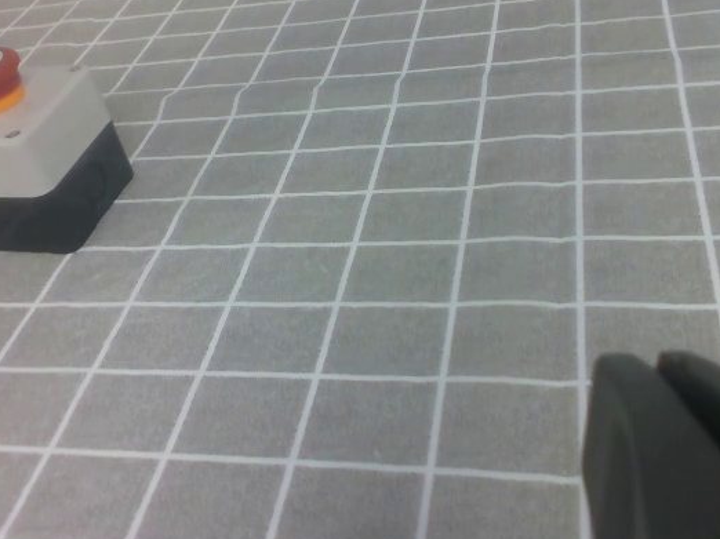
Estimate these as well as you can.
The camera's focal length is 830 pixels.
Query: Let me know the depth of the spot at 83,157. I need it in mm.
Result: Depth: 395 millimeters.
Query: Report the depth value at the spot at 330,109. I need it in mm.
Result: Roughly 450 millimeters from the viewpoint.
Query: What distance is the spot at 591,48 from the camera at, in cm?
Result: 44.5 centimeters.
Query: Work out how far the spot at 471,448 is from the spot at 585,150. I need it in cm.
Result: It's about 16.9 centimeters.
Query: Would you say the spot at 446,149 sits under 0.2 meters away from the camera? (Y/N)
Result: N
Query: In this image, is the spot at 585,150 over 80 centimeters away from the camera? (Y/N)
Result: N
